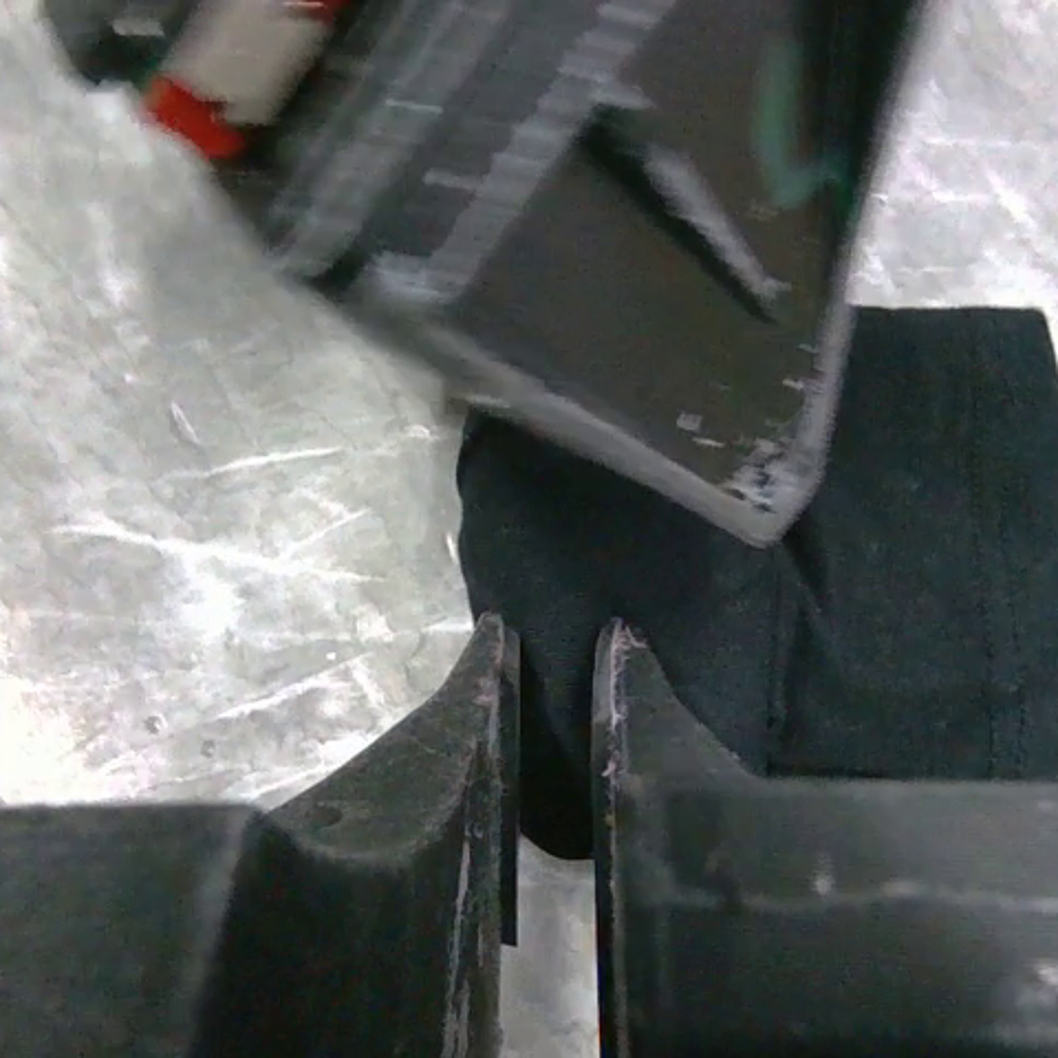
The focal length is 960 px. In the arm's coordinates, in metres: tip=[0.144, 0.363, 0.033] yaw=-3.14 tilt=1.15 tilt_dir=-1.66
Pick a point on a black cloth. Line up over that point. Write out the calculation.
Black cloth: at (898, 649)
Spot straight below the gripper: (570, 652)
Error right in the image ≈ 0.059 m
Error up in the image ≈ 0.002 m
Image right, in the arm's axes = (cos(yaw), sin(yaw)) = (cos(-3.14), sin(-3.14)) = (-1.000, -0.002)
Image up, in the arm's axes = (-sin(yaw), cos(yaw)) = (0.002, -1.000)
Move = error right × image right + error up × image up = 0.059 × (-1.000, -0.002) + 0.002 × (0.002, -1.000) = (-0.059, -0.002) m
Goal = tip + move = (0.144, 0.363) + (-0.059, -0.002) = (0.085, 0.361) m
Length of the move = √((-0.059)² + (-0.002)²) = 0.059 m
Lined up before moving (within 0.02 m)? 0.059 ≥ 0.02, so no
